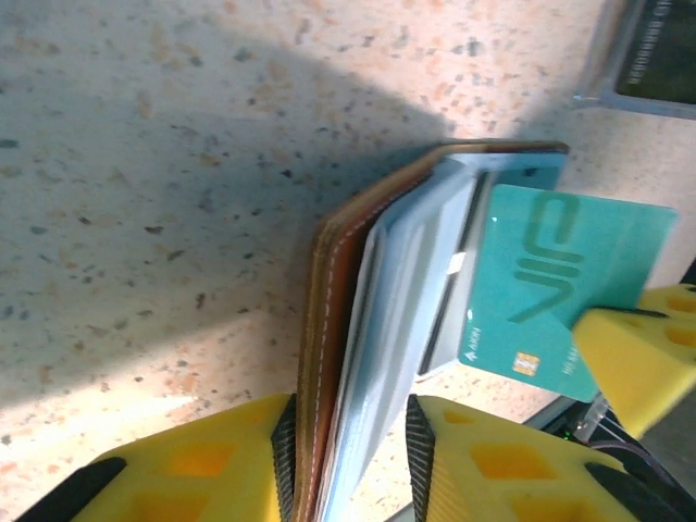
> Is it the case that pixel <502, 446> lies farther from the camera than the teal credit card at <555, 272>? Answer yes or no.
no
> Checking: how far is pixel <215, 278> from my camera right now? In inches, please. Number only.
3.9
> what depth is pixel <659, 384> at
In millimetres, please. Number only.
127
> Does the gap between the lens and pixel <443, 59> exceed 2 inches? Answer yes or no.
yes
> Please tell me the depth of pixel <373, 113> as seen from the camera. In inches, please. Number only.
4.1
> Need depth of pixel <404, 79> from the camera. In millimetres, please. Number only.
105
